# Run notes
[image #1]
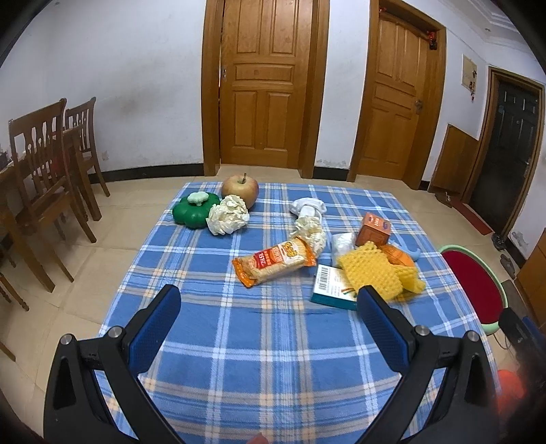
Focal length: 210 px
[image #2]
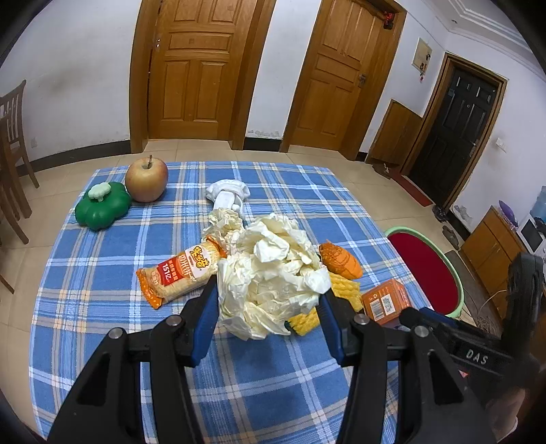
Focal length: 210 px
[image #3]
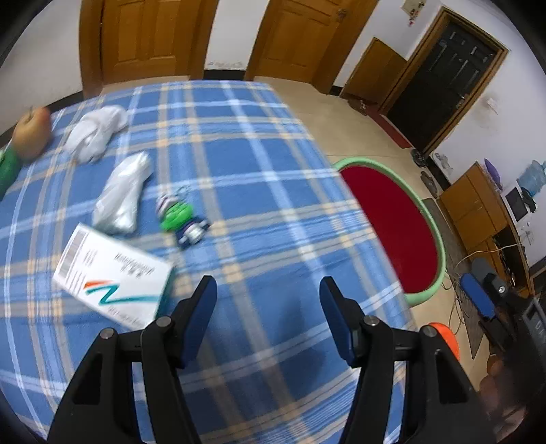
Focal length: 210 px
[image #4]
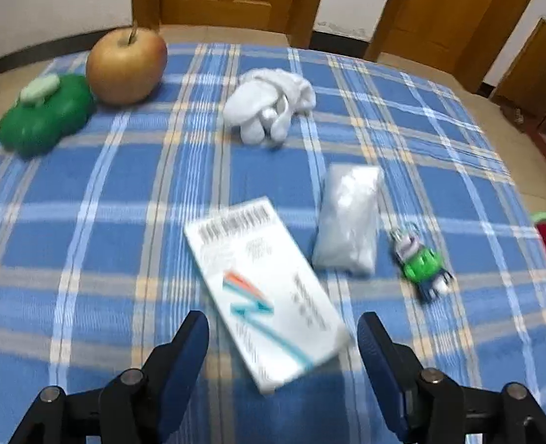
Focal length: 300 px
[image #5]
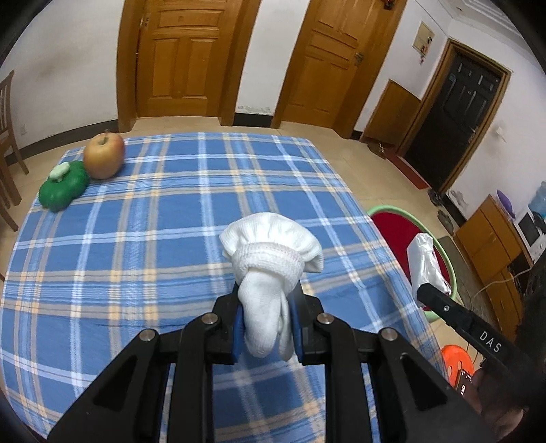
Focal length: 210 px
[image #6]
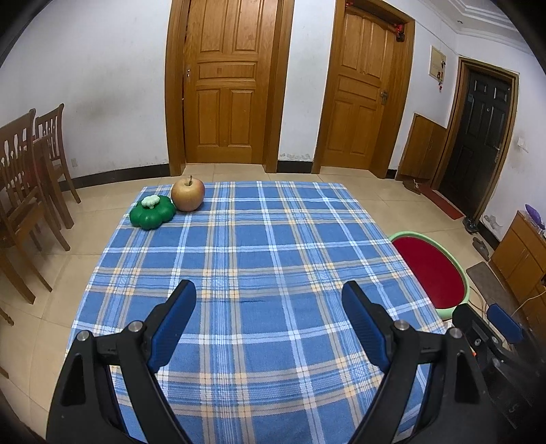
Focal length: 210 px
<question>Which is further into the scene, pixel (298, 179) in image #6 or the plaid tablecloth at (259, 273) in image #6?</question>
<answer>Pixel (298, 179) in image #6</answer>
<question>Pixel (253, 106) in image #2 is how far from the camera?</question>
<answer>1520 millimeters</answer>
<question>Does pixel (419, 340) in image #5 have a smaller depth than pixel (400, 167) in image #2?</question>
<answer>Yes</answer>
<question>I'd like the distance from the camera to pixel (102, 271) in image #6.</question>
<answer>252 millimeters</answer>
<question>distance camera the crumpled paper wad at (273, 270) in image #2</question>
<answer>100 millimeters</answer>
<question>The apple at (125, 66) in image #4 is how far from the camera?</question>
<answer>187 millimeters</answer>
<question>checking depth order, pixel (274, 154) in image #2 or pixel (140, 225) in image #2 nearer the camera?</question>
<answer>Pixel (140, 225) in image #2</answer>
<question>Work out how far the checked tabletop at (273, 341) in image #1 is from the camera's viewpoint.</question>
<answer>196 millimeters</answer>
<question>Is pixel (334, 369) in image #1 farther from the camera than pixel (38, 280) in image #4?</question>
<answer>Yes</answer>
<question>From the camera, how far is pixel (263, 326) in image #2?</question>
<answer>98 millimeters</answer>
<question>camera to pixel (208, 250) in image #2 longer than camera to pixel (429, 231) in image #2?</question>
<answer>No</answer>
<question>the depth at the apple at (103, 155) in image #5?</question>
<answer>201 millimeters</answer>
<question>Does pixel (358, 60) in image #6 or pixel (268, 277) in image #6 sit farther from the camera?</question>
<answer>Pixel (358, 60) in image #6</answer>
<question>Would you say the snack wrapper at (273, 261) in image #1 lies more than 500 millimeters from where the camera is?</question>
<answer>No</answer>
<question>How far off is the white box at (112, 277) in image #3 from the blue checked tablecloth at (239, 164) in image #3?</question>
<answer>156 millimeters</answer>
